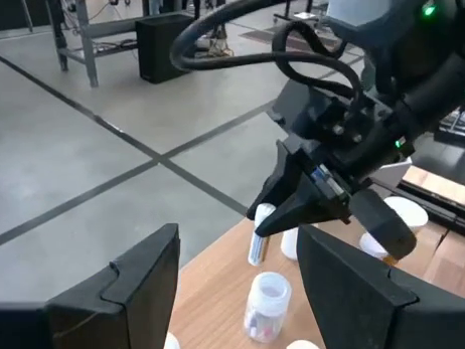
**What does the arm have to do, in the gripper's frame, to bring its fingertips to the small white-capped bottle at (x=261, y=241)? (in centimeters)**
right: 3.3 / down: 10.4 / forward: 17.9

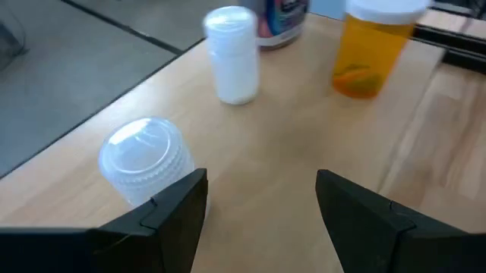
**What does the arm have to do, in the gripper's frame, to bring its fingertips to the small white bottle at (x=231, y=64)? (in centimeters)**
left: 1.9 / up: 4.6 / forward: 7.6

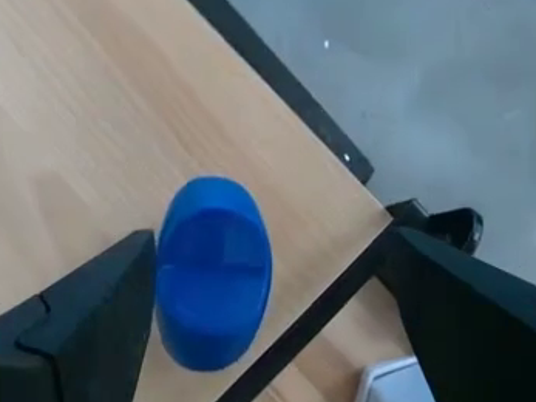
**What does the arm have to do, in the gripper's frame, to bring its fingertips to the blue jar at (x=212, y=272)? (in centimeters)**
left: 1.8 / down: 3.6 / forward: 4.6

